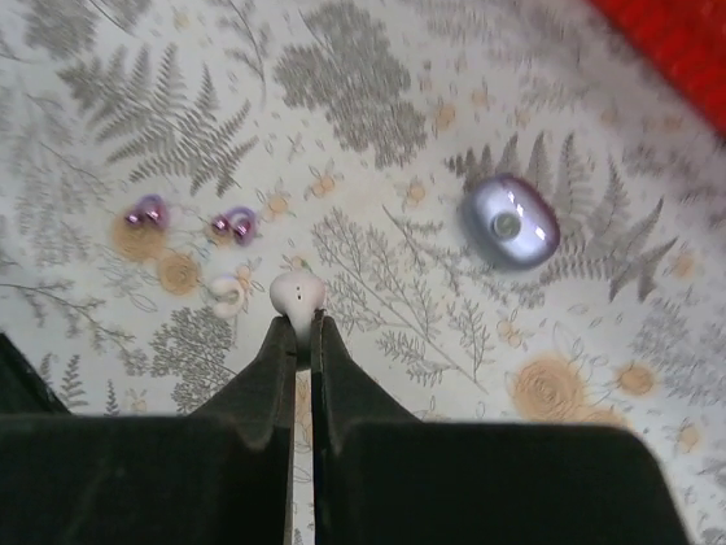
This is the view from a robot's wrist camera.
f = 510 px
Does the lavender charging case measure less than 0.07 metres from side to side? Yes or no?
Yes.
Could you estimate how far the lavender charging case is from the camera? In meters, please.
0.310 metres.
